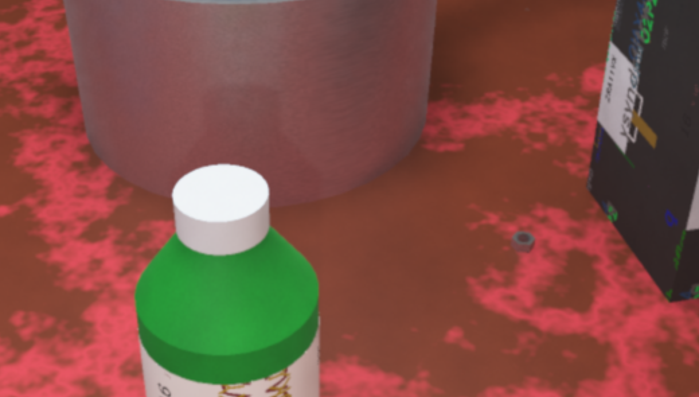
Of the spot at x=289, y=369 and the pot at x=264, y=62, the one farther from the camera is the pot at x=264, y=62.
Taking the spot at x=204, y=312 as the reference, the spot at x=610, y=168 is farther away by 198 millimeters.
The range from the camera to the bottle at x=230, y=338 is 353 millimeters.
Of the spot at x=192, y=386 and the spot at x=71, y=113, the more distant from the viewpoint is the spot at x=71, y=113.
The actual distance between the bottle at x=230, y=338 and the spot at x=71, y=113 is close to 319 millimeters.
